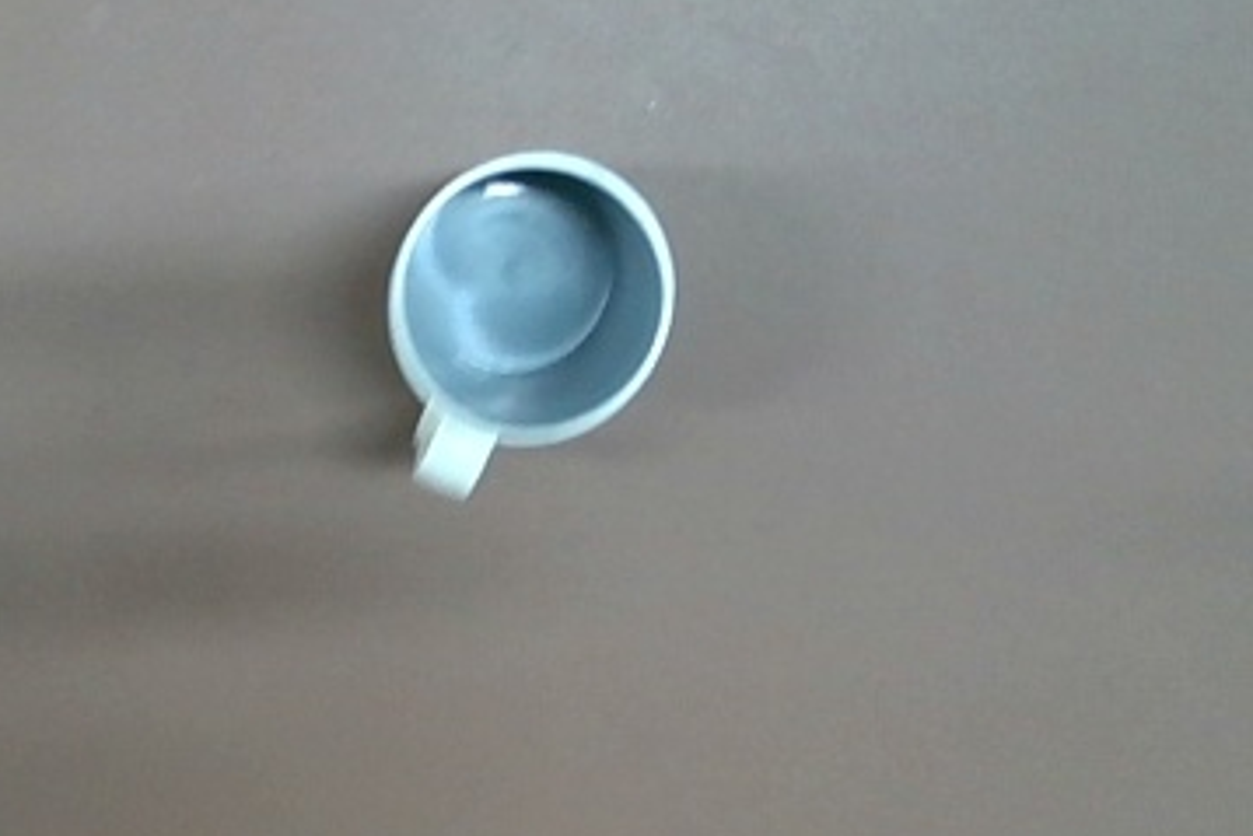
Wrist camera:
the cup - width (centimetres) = 9.6
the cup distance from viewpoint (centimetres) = 48.0
